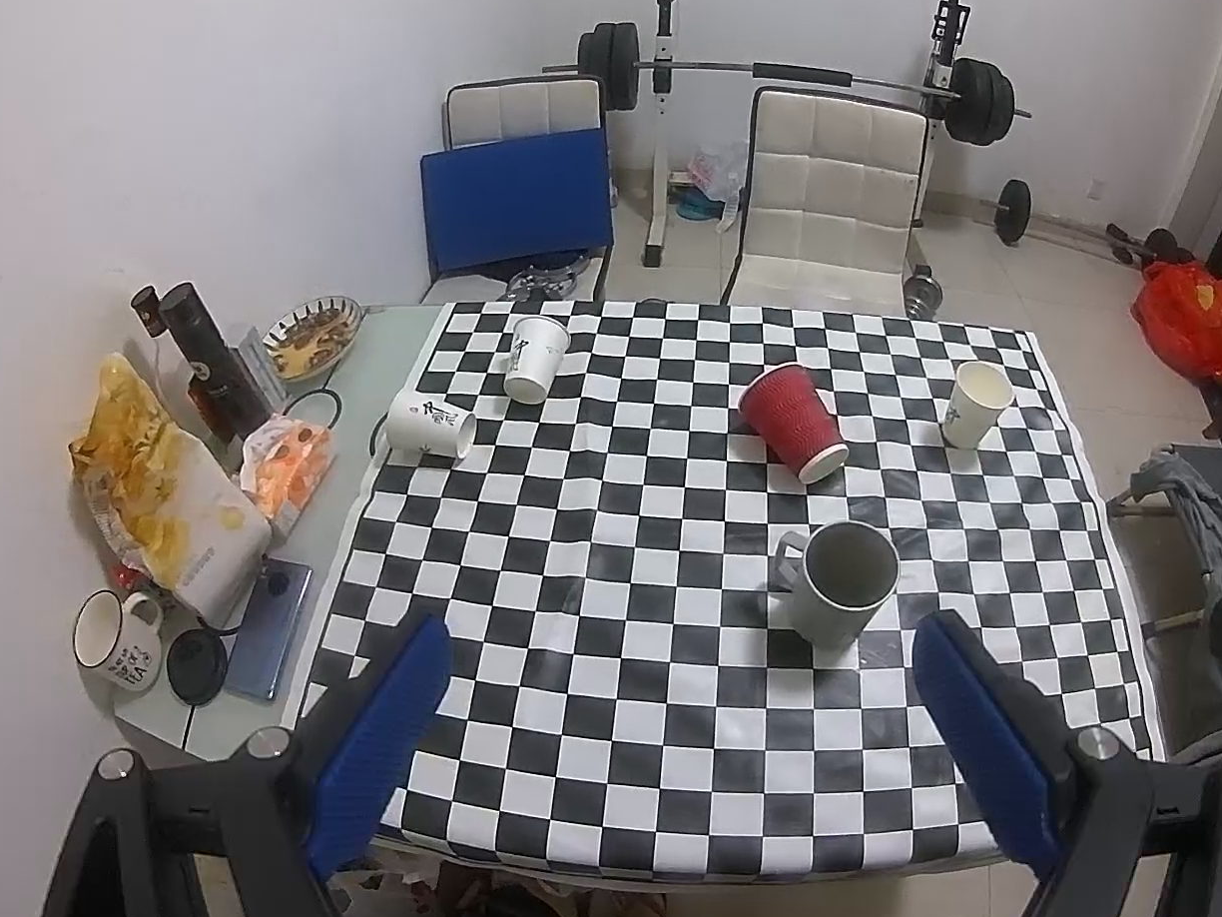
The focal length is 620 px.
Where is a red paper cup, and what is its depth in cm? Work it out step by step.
Pixel: (792, 421)
Edges: (762, 373), (823, 478)
Apparent size = sqrt((823 - 762)**2 + (478 - 373)**2) = 121 px
Real size ~ 12.7 cm
Distance = focal length * real size / apparent size = 620 * 12.7 / 121 = 65.1 cm
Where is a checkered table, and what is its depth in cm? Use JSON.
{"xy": [635, 723], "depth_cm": 49.0}
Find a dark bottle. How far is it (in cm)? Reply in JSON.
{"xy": [201, 354], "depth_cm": 52.5}
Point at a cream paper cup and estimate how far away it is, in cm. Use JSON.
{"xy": [976, 404], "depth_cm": 62.3}
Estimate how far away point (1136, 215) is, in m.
2.311
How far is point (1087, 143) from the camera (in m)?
2.084
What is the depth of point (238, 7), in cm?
51.6
